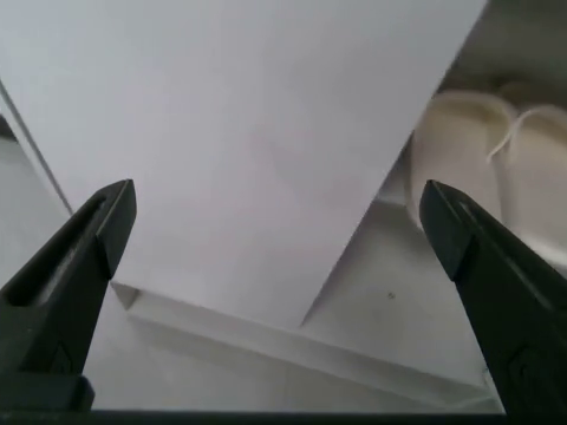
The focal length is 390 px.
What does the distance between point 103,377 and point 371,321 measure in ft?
1.234

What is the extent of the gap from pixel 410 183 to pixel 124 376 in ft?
1.491

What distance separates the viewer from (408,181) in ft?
1.179

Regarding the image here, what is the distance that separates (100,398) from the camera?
51.8cm

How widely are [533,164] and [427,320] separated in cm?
22.1

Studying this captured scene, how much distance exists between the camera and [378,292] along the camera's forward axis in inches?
20.09

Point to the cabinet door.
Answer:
(233, 142)

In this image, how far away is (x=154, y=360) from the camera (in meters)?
0.537

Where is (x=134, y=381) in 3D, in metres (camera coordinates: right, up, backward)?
(-0.208, -0.236, -0.522)

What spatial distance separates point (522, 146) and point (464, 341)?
244mm

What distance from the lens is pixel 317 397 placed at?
534 mm

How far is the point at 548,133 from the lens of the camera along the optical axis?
0.380 m

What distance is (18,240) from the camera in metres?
0.640

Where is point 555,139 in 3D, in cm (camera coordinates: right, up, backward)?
(25.5, 6.8, -38.0)

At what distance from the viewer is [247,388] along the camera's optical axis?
20.75 inches
